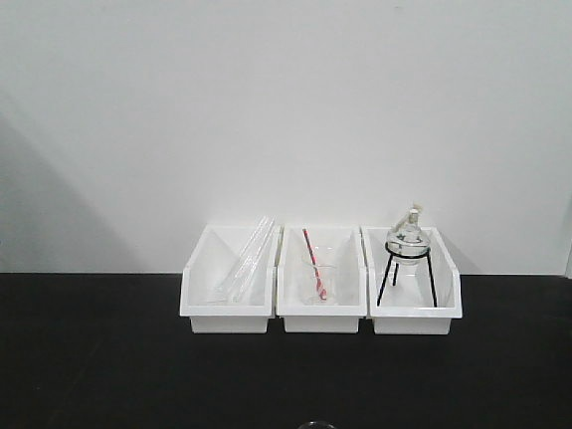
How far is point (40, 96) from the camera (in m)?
0.905
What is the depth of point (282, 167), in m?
0.963
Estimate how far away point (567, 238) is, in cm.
101.4
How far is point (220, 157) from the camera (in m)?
0.950
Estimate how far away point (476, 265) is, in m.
1.048
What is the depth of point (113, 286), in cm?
102.5
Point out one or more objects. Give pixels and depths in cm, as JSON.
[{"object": "small beaker in bin", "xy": [310, 294], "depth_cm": 96.6}, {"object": "round glass flask", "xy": [407, 241], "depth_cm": 90.6}, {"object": "clear glass tubes", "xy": [250, 262], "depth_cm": 100.4}, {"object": "red striped stirring rod", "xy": [322, 292], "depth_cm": 96.2}, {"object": "black metal tripod stand", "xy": [395, 270], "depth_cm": 102.2}]
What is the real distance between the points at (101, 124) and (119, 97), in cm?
6.7
